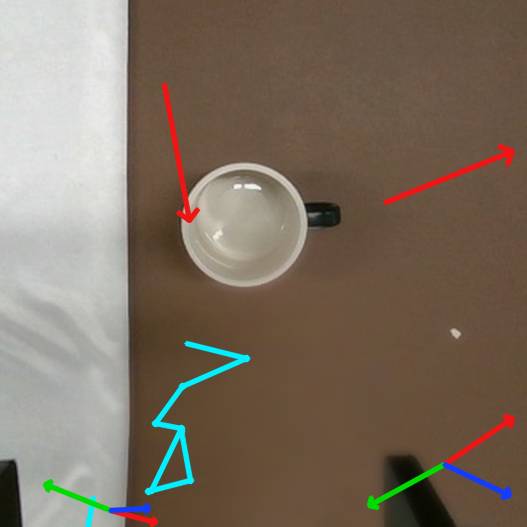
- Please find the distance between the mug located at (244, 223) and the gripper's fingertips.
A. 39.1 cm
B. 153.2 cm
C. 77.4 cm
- A. 39.1 cm
